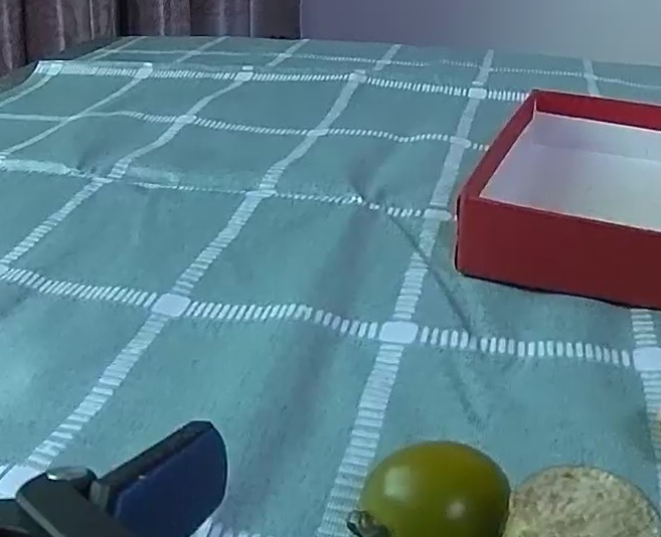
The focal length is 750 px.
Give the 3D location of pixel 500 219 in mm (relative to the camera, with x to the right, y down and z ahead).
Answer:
(65, -19, 281)

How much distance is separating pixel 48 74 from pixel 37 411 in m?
0.46

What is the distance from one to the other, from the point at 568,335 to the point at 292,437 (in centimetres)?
10.9

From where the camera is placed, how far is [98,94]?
0.55 m

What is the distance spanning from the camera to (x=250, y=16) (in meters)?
1.30

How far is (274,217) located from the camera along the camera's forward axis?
1.138ft

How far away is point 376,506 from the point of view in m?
0.17

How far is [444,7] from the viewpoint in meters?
1.24

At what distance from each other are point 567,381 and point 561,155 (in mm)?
217

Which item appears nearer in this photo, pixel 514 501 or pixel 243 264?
pixel 514 501

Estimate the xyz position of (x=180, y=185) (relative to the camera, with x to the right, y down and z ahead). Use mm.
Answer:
(-79, -42, 385)

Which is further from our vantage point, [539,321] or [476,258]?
[476,258]

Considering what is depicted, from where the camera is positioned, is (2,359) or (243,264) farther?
(243,264)

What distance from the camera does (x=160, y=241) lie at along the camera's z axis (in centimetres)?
33.0

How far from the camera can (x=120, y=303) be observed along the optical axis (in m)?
0.28

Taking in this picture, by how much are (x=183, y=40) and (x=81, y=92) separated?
0.19m

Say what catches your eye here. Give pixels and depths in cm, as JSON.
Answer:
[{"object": "green tomato", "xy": [437, 508], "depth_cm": 16.0}]

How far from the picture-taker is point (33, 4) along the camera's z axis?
2.848ft
